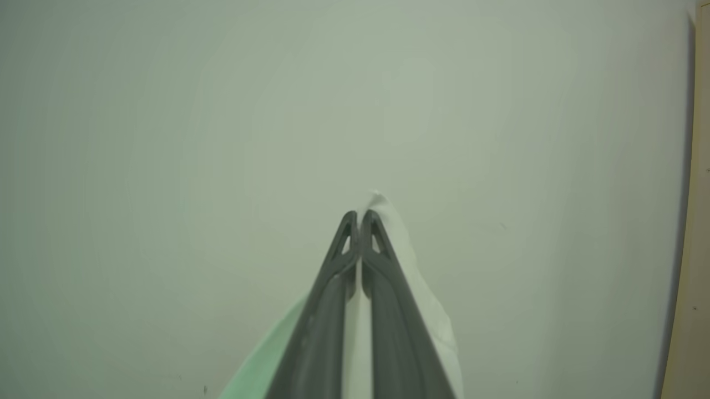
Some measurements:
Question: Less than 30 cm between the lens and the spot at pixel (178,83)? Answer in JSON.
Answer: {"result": false}

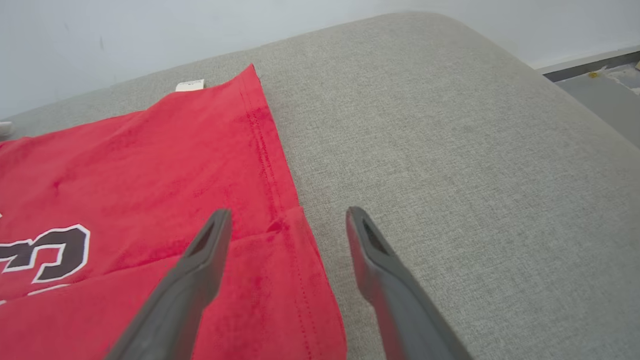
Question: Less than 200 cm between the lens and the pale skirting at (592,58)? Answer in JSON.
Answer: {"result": true}

